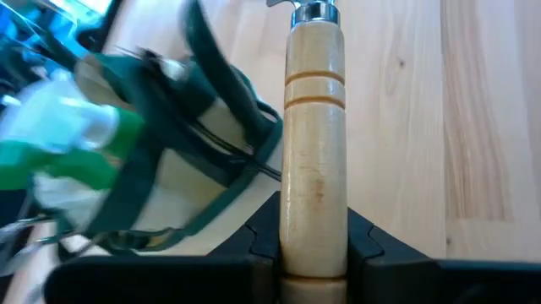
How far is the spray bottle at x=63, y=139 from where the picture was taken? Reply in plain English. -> The camera is separated from the spray bottle at x=63, y=139 by 0.129 m.
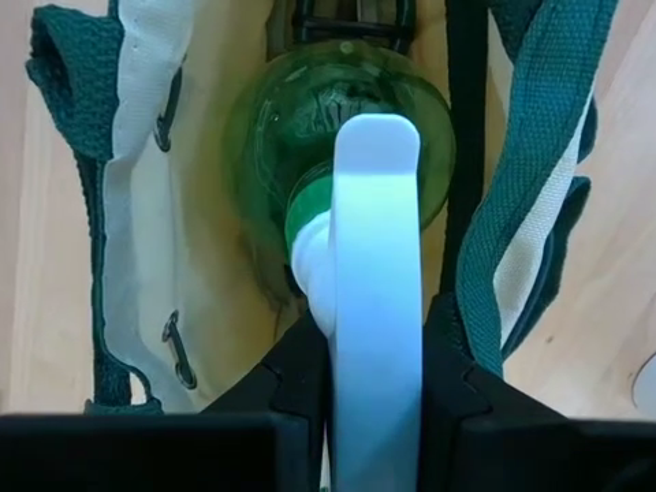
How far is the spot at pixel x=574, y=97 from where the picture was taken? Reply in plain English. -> The camera is separated from the spot at pixel x=574, y=97 by 0.114 m.
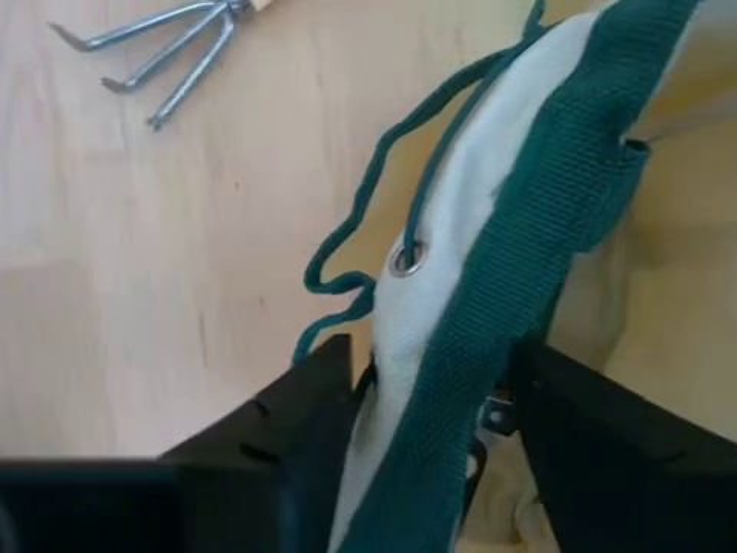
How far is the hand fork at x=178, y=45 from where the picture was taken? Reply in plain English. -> The camera is separated from the hand fork at x=178, y=45 by 0.189 m.
